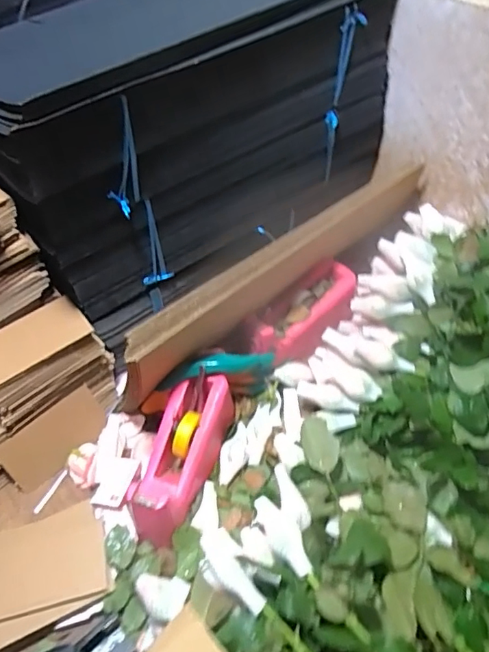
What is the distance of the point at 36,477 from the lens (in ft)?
2.268

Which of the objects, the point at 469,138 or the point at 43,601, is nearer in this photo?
the point at 43,601

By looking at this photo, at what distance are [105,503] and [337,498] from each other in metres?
0.288

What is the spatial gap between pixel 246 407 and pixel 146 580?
253 mm

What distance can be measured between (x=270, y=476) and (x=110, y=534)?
0.208 m

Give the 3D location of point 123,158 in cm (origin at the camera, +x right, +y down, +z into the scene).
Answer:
(-12.8, -17.9, 52.1)

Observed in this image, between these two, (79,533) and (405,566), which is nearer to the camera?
(405,566)

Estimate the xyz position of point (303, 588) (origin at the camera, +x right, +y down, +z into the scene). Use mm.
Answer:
(53, 240, 471)

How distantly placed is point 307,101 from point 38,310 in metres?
0.464

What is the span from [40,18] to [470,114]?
1.937ft

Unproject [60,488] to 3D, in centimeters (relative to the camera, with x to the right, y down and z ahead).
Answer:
(-24.9, 21.8, 68.0)

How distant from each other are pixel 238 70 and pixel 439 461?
0.521 m

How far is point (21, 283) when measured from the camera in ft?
2.121

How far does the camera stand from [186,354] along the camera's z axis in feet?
2.119

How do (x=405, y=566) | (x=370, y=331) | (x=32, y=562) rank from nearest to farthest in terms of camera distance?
(x=405, y=566) → (x=32, y=562) → (x=370, y=331)

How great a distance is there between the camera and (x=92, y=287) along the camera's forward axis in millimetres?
645

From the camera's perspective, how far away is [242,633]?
0.470 meters

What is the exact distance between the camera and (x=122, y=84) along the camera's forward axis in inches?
19.17

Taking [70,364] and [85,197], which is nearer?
[85,197]

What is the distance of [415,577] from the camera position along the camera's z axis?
20.79 inches

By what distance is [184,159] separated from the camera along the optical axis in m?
0.604

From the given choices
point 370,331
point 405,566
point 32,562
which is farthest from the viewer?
point 370,331

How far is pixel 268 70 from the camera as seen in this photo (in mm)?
598
